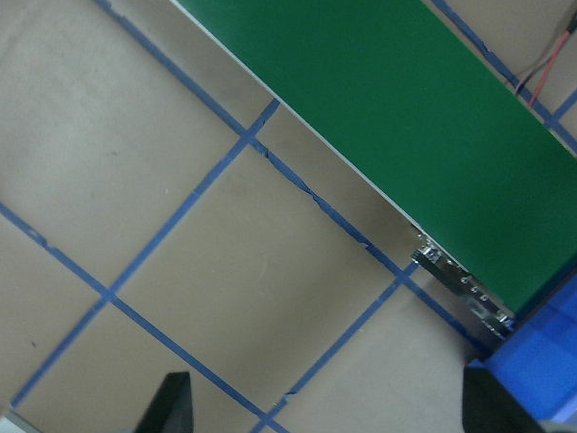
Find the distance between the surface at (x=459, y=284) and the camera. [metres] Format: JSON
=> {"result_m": 0.458}
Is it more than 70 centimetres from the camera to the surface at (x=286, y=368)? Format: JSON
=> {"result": false}
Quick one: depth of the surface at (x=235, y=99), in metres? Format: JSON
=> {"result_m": 0.476}
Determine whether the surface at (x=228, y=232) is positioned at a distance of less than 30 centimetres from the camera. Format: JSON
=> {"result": false}
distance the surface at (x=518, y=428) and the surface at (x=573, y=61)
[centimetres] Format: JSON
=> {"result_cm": 49.6}
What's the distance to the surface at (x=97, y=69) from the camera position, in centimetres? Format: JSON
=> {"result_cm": 46.9}
